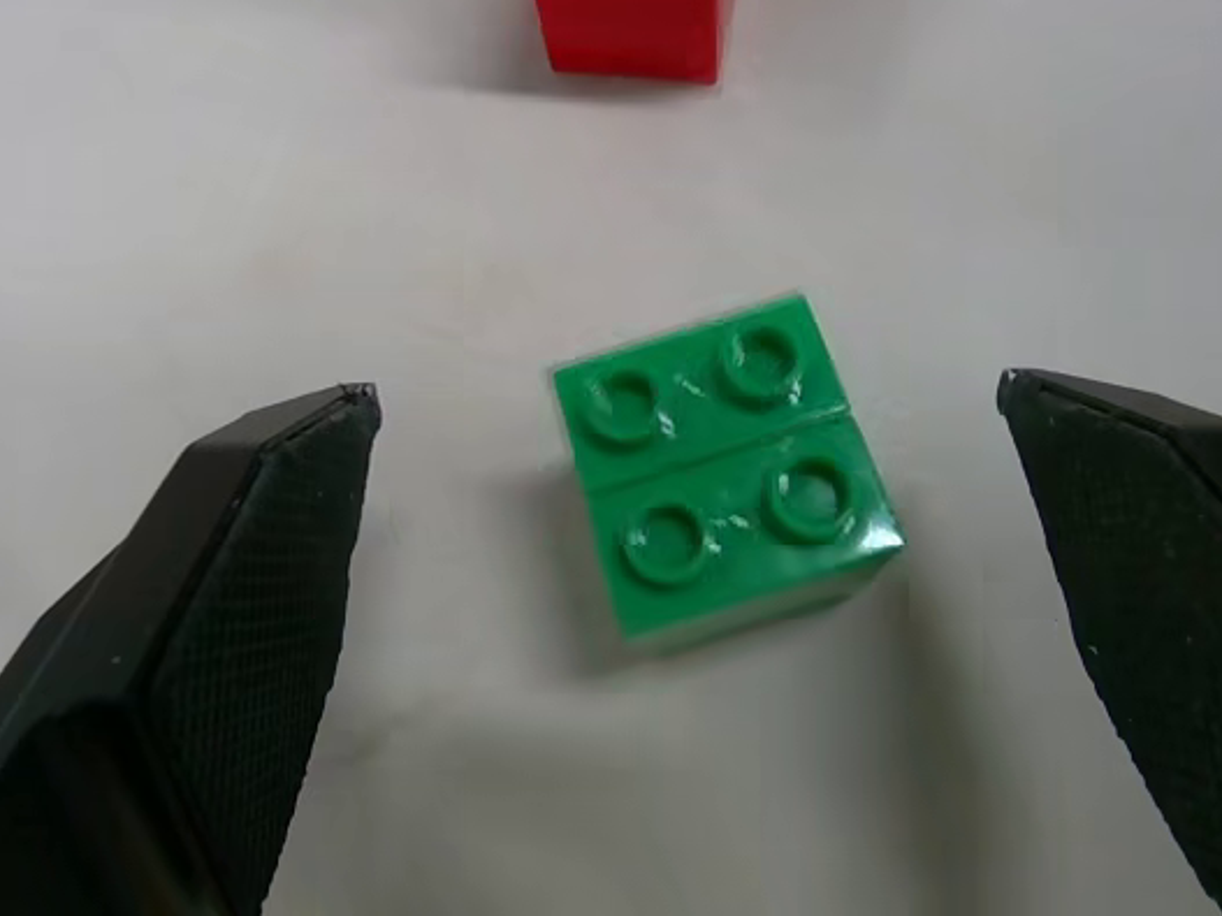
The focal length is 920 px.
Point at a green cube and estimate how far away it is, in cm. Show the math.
Pixel: (738, 504)
Endpoints: (593, 515), (859, 433)
Size in the image = √((859 − 593)² + (515 − 433)²) = 278 px
Real size ≈ 3.2 cm
Depth = focal length × real size / size in the image = 920 × 3.2 / 278 = 10.6 cm
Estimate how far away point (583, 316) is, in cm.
14.1
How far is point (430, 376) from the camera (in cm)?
13.9
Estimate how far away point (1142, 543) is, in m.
0.076
